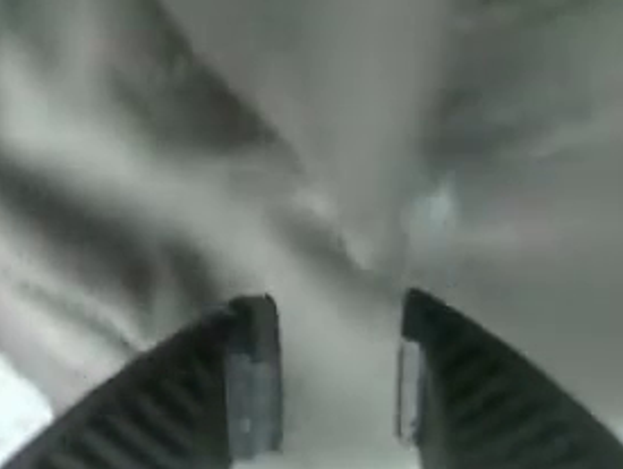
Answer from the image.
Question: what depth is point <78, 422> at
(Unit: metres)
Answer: Looks like 0.103 metres.

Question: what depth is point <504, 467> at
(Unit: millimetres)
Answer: Looks like 97 millimetres.

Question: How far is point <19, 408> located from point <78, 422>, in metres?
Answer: Around 0.076 metres, point to point.

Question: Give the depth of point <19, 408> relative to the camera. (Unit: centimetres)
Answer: Roughly 17.4 centimetres from the viewpoint.

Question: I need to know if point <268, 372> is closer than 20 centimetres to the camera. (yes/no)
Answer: yes

